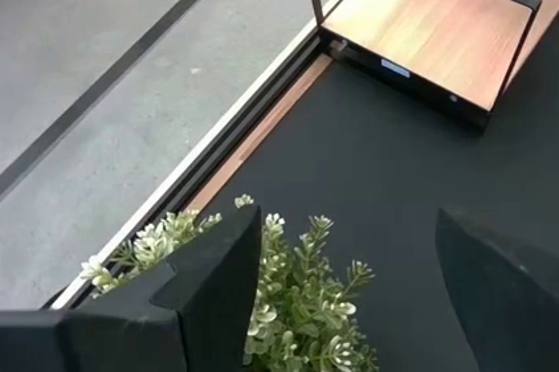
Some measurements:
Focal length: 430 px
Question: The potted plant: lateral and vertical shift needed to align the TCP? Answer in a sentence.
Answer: The horizontal and vertical correction to target the potted plant is 1 centimeter to the left and 12 centimeters down.

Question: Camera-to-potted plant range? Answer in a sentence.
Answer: In camera coordinates, the potted plant has a depth of 22 centimeters.

